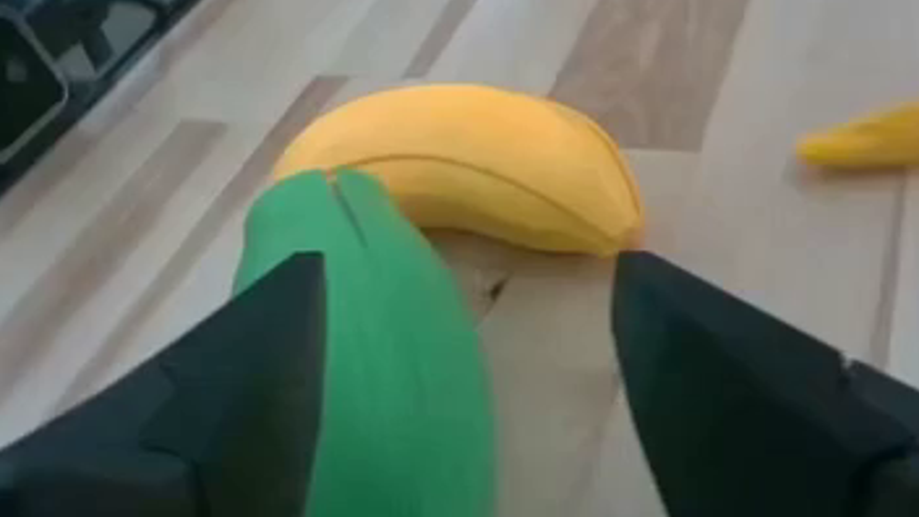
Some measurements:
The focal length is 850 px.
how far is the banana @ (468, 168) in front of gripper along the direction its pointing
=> About 0.076 m
